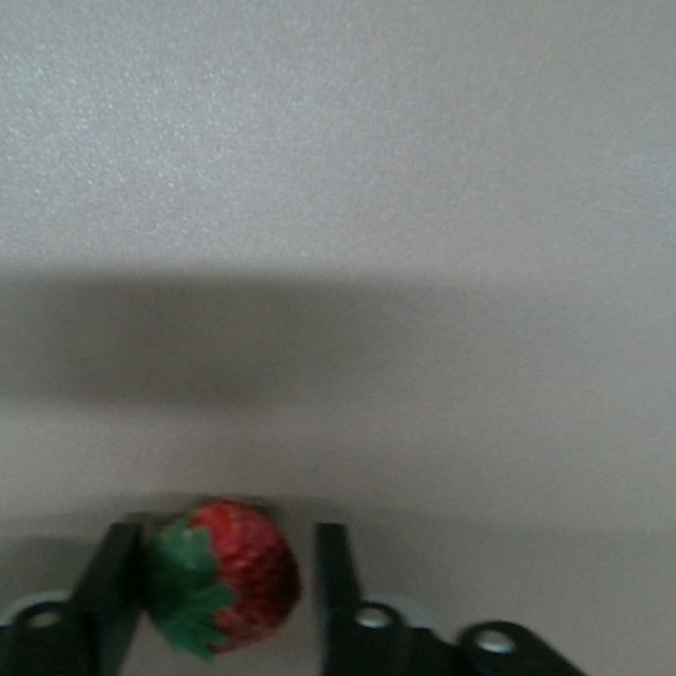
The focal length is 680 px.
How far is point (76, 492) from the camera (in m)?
0.157
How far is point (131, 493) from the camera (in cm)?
15.9
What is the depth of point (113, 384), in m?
0.155
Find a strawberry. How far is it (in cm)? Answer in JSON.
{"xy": [224, 578], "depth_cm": 13.6}
